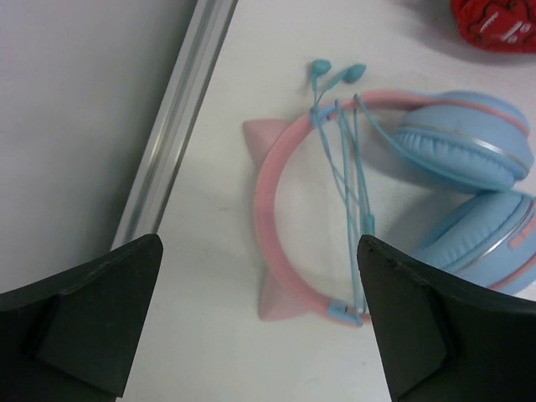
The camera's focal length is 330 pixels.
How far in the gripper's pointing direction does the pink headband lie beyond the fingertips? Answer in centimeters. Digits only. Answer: 14.5
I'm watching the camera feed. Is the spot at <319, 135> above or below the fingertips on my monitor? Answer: above
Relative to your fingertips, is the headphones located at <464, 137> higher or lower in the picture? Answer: higher
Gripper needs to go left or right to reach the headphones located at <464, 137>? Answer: right
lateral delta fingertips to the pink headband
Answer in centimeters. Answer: right: 0.8
